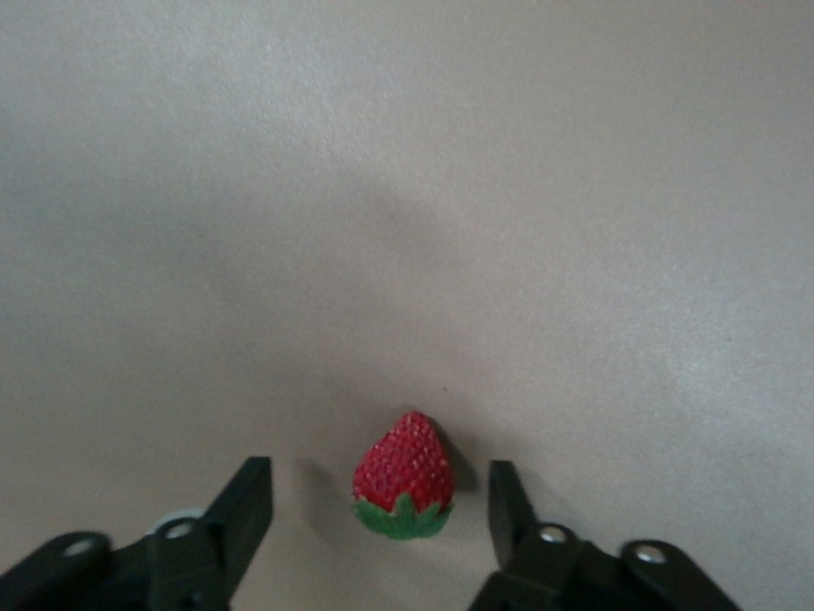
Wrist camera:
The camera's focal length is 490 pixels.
[request] What do the fingertips have to move, sideways, up/down and forward/back, to reach the strawberry at <402, 477>? Give it in centimetres. Round it. Say it as you would aloud.
[reply] Right: one centimetre, then up: two centimetres, then back: two centimetres.
